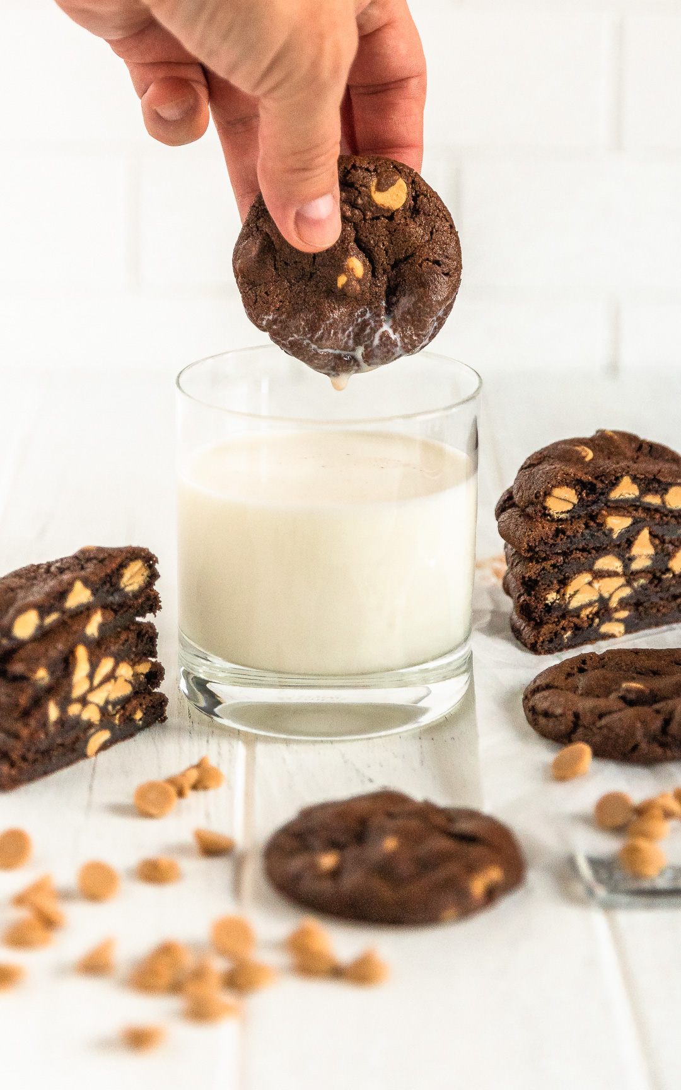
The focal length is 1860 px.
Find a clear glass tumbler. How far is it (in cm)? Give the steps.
Pixel: (325, 542)
Endpoints: (325, 378), (325, 735)
Span in pixels = 735 - 378 = 357 px
Physical span: about 9.6 cm
Distance from the camera = focal length * physical span / span in pixels = 1860 * 9.6 / 357 = 50.0 cm
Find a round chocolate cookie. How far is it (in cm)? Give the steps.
Pixel: (393, 860)
Endpoints: (265, 856), (522, 865)
Span in pixels = sqrt((522 - 265)^2 + (865 - 856)^2) = 257 px
Physical span: about 6.1 cm
Distance from the camera = focal length * physical span / span in pixels = 1860 * 6.1 / 257 = 44.1 cm
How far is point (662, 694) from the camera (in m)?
0.512
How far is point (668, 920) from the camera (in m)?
0.441
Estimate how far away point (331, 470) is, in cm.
50.6
